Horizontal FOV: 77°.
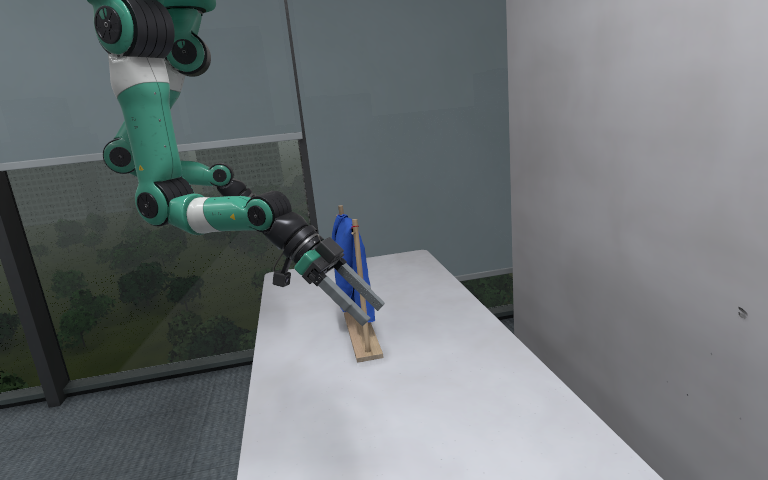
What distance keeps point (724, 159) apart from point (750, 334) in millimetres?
368

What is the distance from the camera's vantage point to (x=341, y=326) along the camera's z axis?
1457 millimetres

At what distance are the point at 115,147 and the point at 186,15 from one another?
1.195ft

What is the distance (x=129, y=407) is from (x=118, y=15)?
90.37 inches

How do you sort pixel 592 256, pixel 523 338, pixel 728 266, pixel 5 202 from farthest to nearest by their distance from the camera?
1. pixel 5 202
2. pixel 523 338
3. pixel 592 256
4. pixel 728 266

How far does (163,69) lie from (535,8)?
129.0 cm

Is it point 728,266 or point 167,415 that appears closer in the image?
point 728,266

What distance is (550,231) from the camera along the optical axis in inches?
69.30

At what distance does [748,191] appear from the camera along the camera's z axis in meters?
0.964

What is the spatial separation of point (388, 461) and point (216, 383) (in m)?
2.026

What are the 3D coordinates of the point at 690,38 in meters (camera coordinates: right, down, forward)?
(0.664, -0.437, 1.048)

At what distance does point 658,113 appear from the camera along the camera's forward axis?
1168 millimetres

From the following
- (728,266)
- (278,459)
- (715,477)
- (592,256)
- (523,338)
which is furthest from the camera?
(523,338)

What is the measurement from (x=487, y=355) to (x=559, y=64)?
3.171ft

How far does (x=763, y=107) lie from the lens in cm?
91.0

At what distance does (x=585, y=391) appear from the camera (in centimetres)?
167.9

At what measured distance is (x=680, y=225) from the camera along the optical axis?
3.774ft

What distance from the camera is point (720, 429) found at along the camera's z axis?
111.9 cm

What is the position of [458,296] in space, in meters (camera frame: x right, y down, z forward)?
(0.245, 0.186, 1.592)

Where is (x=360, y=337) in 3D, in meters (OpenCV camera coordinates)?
(-0.065, 0.271, 1.345)

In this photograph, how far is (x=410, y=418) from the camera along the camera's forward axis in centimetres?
100.2

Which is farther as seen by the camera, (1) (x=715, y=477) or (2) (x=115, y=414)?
(2) (x=115, y=414)
